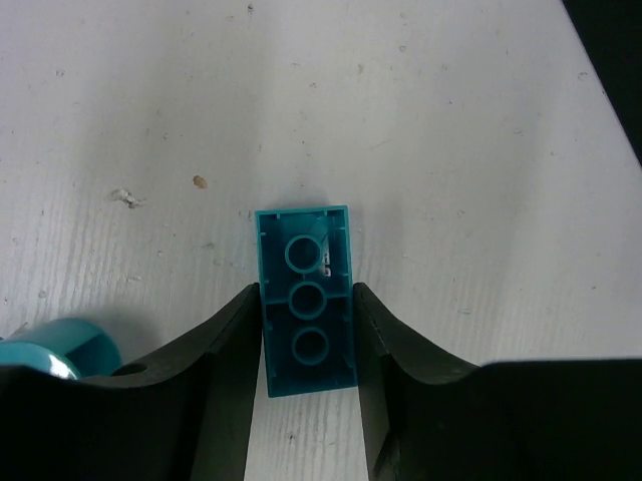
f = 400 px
The teal brick at (306, 312) lies at a distance from the surface at (37, 86) of about 126 mm.
From the viewpoint, the surface at (442, 136) is farther than the teal brick at (306, 312) by approximately 31 mm.
The surface at (117, 38) lies at roughly 145 mm from the camera.
